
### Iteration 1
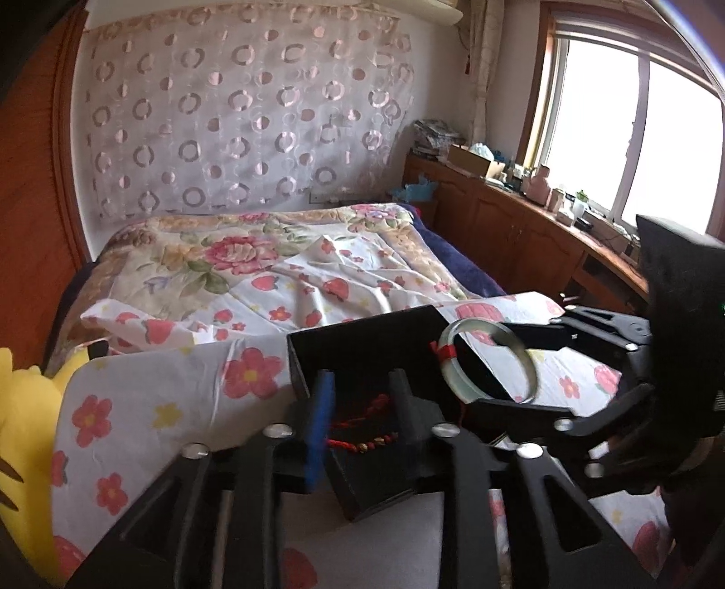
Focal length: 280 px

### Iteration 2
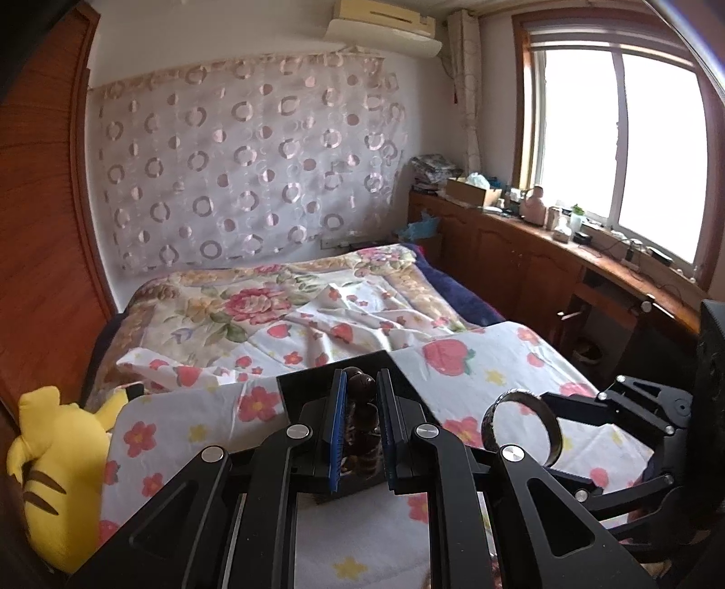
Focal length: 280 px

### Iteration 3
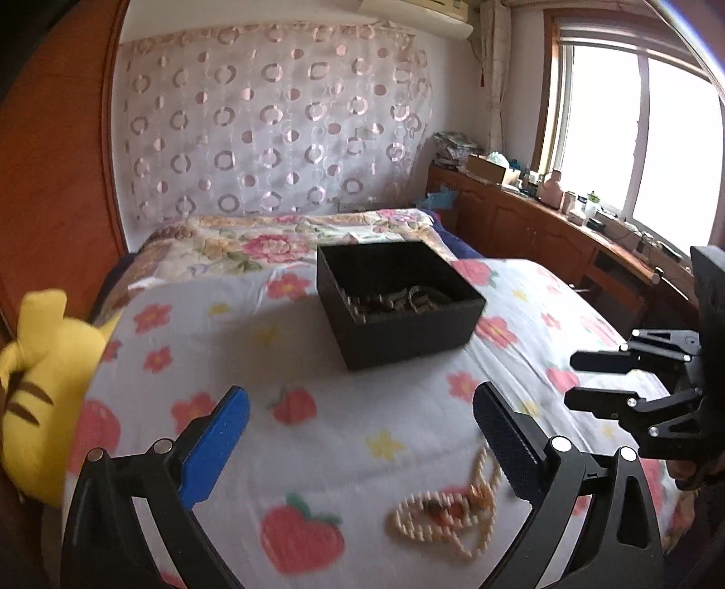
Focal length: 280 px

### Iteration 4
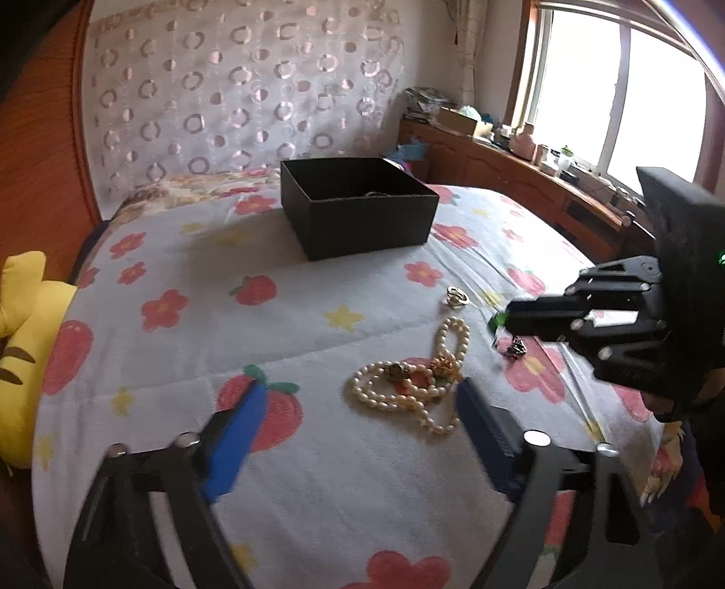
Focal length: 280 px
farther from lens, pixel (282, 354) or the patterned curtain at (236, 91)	The patterned curtain at (236, 91)
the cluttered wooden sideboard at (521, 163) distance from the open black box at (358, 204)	146.6 cm
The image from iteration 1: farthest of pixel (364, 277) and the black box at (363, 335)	Pixel (364, 277)
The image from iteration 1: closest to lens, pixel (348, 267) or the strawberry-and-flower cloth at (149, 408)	The strawberry-and-flower cloth at (149, 408)
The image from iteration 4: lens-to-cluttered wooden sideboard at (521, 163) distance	117.6 cm
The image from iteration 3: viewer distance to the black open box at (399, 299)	28.2 cm
